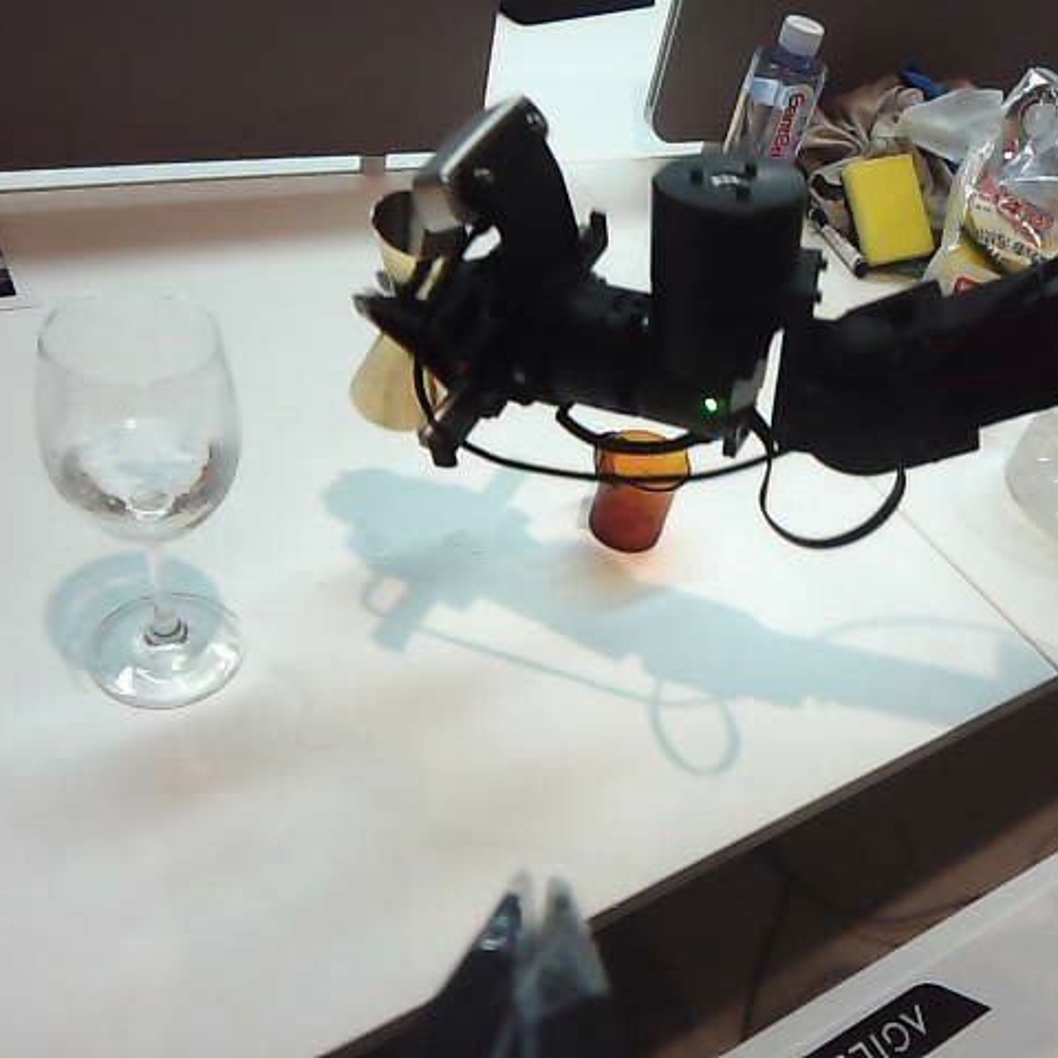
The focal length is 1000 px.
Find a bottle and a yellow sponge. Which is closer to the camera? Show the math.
Bottle: at (785, 76), depth ≈ 80.0 cm
Yellow sponge: at (884, 197), depth ≈ 101.6 cm
Depths: 80.0 < 101.6
Closer to the camera: bottle
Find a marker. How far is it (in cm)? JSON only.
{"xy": [849, 254], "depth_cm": 103.0}
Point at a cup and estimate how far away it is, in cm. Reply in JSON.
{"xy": [629, 508], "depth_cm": 63.9}
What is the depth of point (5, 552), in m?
0.553
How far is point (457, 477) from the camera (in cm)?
67.8
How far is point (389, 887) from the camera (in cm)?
47.2
